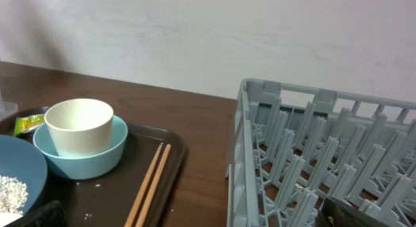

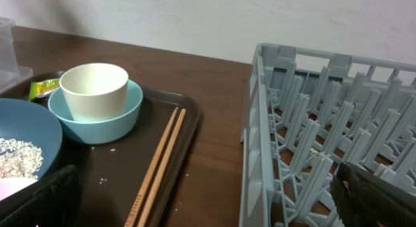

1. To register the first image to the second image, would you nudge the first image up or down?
up
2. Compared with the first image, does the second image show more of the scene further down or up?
down
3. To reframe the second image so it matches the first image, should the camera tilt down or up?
up
